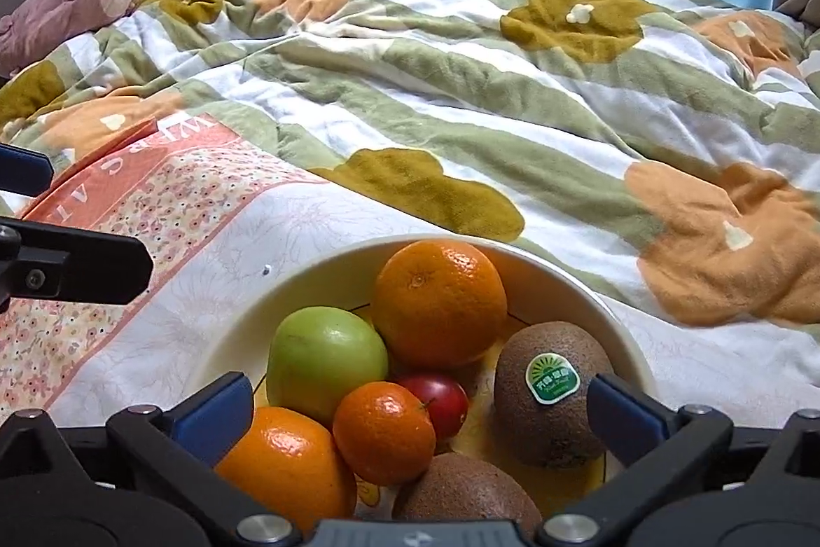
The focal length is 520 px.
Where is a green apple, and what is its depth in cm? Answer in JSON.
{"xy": [328, 359], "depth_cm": 19.3}
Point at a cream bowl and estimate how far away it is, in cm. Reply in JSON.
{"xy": [584, 300], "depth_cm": 21.7}
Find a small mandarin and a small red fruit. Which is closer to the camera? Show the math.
Small mandarin: at (384, 433), depth ≈ 16.7 cm
Small red fruit: at (444, 401), depth ≈ 19.8 cm
Comparison: 16.7 < 19.8
Answer: small mandarin
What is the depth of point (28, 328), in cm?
29.0
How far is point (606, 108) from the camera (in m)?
0.65
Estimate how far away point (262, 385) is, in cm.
23.8
